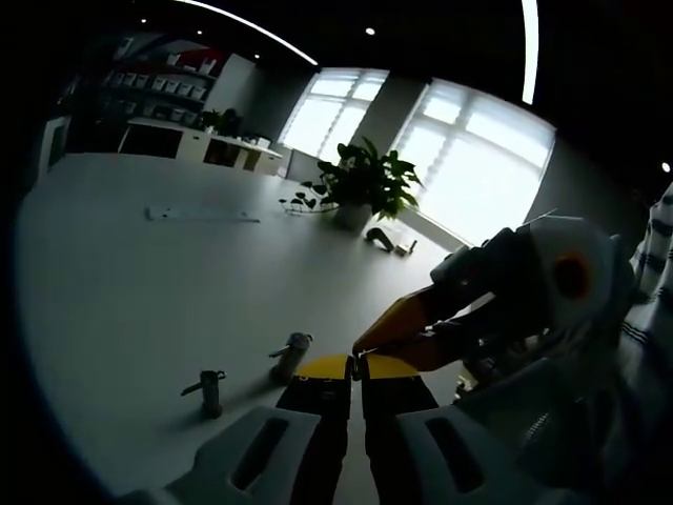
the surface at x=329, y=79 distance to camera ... 309.8 cm
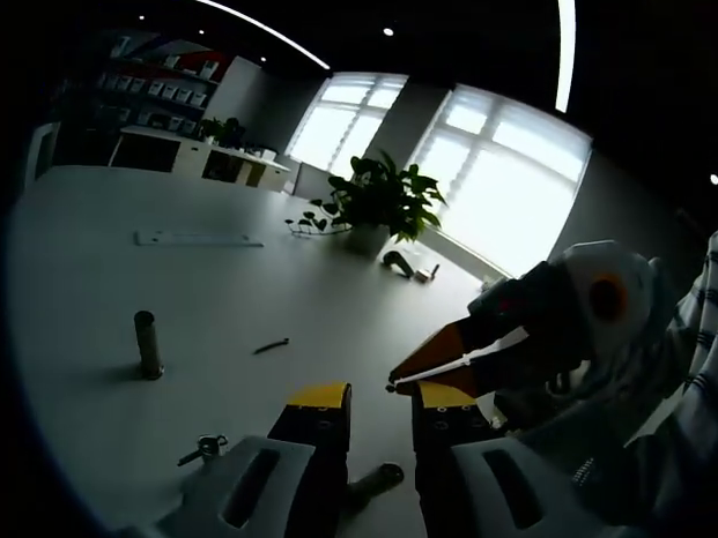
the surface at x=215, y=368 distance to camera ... 20.6 cm
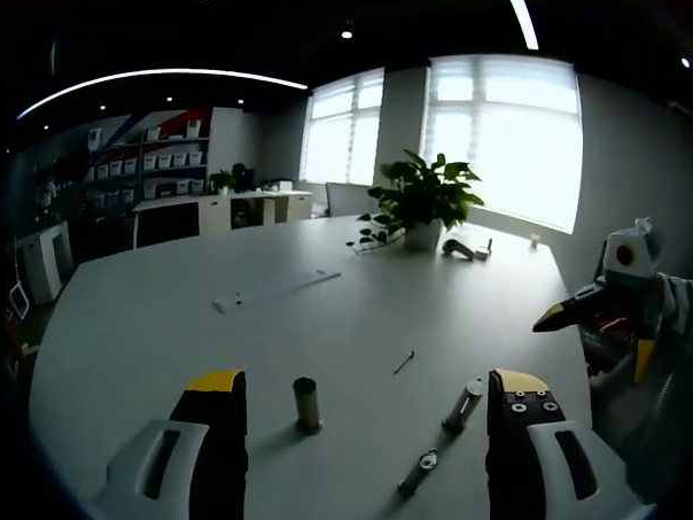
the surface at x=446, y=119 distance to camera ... 220.9 cm
